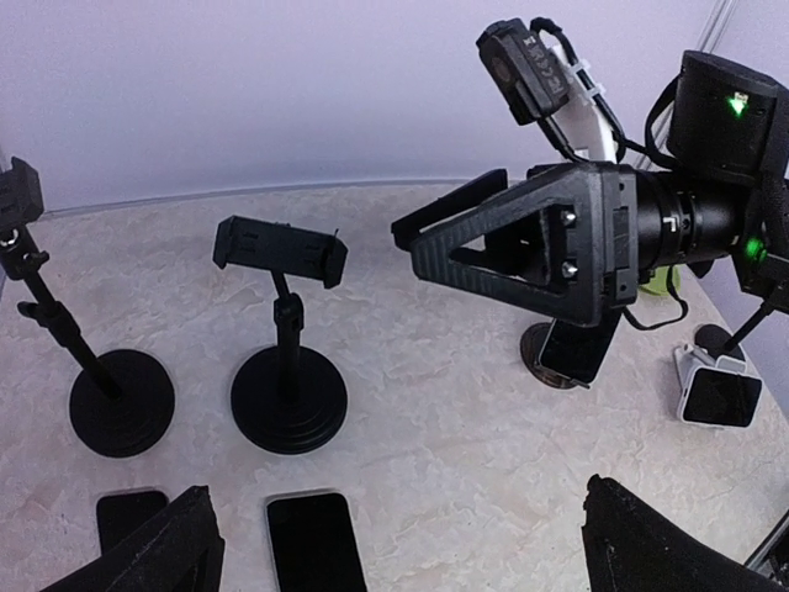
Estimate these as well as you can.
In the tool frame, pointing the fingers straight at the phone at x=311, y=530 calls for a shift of 7.1 cm to the left and 22.9 cm down.
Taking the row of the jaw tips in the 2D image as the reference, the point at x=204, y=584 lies below it.
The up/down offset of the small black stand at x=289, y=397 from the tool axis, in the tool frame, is 16.5 cm down.
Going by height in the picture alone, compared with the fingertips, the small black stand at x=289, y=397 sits higher.
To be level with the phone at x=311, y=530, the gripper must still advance 14.2 cm.
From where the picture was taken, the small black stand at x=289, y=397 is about 38.5 cm away.
